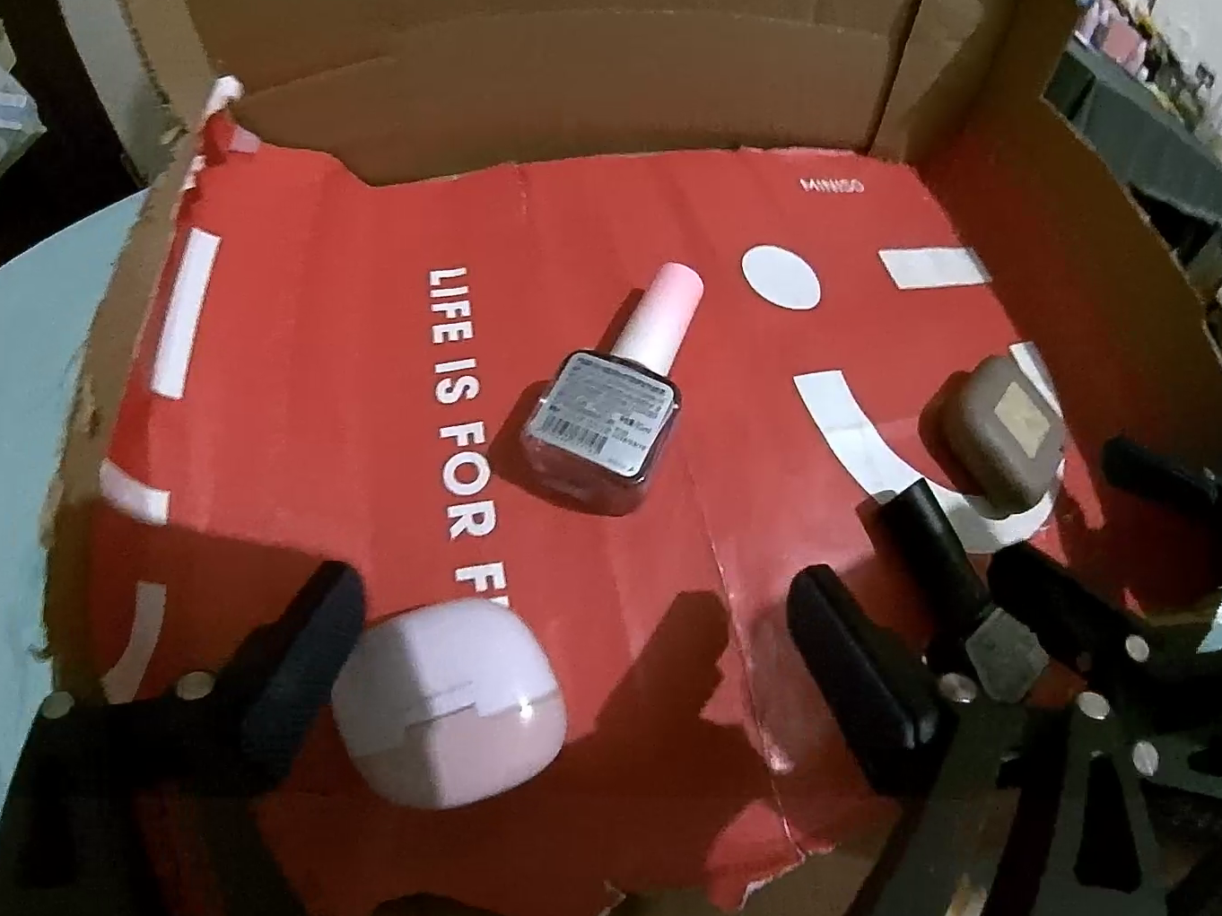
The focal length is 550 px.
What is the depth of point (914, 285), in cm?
19.3
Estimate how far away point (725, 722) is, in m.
0.119
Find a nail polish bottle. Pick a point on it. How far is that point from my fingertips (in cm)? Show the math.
Where the fingertips would meet: at (570, 560), depth ≈ 13.1 cm
Nail polish bottle: at (599, 428), depth ≈ 13.5 cm
Forward = object depth - fingertip depth = 13.5 - 13.1 = 0.4 cm
Right of the fingertips ≈ 0.7 cm
Down from the fingertips ≈ -3.2 cm
Total distance = √(forward² + right² + down²) = √(0.4² + 0.7² + (-3.2)²) = 3.3 cm
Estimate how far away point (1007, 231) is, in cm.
19.8
